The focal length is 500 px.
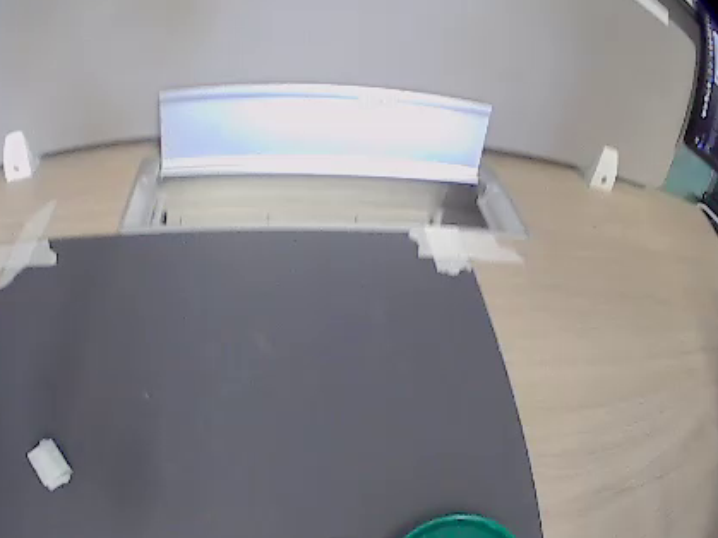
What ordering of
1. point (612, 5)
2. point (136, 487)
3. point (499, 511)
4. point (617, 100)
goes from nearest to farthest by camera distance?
point (136, 487), point (499, 511), point (612, 5), point (617, 100)

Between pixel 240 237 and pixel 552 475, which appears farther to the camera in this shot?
pixel 240 237

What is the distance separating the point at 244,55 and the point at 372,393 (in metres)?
0.293

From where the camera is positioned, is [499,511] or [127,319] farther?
[127,319]

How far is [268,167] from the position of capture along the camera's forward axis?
17.19 inches

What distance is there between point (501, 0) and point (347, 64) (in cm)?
16.6

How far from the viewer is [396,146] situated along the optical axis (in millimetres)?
445

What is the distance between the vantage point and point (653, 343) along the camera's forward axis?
0.347 metres

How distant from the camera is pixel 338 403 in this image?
273 mm

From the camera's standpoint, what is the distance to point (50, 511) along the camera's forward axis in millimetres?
183

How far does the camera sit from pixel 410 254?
1.204 ft

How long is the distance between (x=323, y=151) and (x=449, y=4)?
0.644 feet

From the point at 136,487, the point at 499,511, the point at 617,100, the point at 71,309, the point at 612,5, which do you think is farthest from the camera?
the point at 617,100

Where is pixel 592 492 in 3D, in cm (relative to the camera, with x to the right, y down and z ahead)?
(15.9, 14.4, 24.6)

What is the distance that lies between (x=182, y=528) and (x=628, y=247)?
47.9 cm

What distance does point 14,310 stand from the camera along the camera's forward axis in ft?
0.891

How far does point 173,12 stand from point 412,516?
0.409 metres

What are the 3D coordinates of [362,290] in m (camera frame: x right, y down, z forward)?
(0.002, 0.015, 0.335)

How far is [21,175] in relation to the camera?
1.242 ft

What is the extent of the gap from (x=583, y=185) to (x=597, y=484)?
0.367 m

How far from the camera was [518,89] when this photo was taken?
0.421 meters

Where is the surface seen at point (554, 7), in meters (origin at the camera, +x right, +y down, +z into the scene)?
(0.194, -0.261, 0.338)

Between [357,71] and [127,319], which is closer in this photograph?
[127,319]
